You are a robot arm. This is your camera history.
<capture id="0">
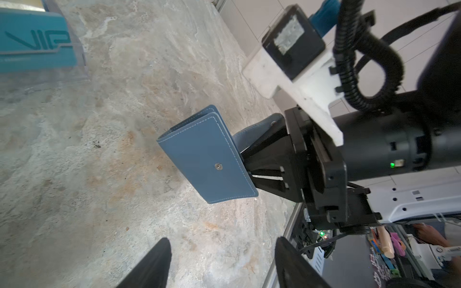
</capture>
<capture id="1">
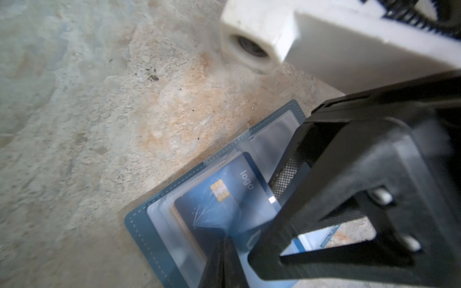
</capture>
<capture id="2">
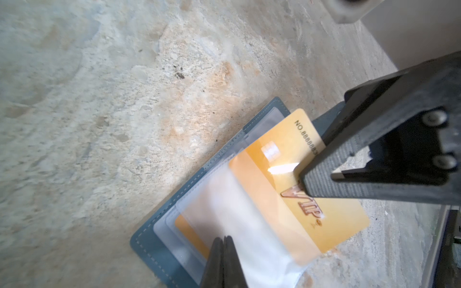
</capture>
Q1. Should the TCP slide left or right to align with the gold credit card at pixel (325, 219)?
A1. right

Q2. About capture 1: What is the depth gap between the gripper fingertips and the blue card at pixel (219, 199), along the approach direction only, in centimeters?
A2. roughly 1.4 cm

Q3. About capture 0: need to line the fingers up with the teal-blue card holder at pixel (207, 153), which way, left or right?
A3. left

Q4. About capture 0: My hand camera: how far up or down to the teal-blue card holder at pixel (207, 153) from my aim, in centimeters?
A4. up: 1.1 cm

